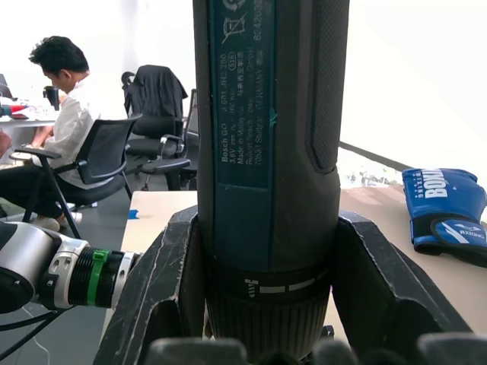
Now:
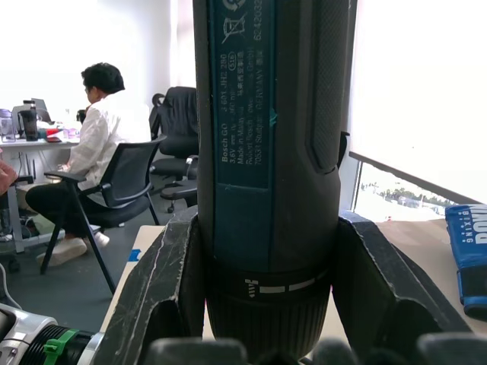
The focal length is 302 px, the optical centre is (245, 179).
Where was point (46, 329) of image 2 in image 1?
[87, 251]
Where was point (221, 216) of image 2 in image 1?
on the gripper
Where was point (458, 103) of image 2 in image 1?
[416, 83]
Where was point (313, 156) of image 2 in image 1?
on the gripper
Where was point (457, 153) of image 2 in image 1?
[414, 129]
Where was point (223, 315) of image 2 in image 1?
on the gripper
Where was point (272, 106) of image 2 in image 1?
on the gripper
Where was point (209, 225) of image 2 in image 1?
on the gripper
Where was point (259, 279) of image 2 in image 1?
on the gripper
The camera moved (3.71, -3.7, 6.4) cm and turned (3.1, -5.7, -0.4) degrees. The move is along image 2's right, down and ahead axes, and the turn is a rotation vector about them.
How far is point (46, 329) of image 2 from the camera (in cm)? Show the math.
Match in image 1: (87, 251)
Lens distortion: small
With the camera's turn undone = (87, 251) rotated by (-3.1, 5.7, 0.4) degrees = (121, 264)
Shift in x = 121 - 46 = 75 px
Pixels from centre = 121 - 245 = -124 px
Depth = (focal length × move right - pixels from centre × move ahead) / shift = (302 × 3.71 - (-124) × 6.4) / 75 = (1120.42 - (-793.6)) / 75 = 1914.02 / 75 = 25.5 cm
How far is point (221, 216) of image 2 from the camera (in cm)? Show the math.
Match in image 1: it moves with the camera, so can't triangulate
Depth by eye ≈ 7.1 cm
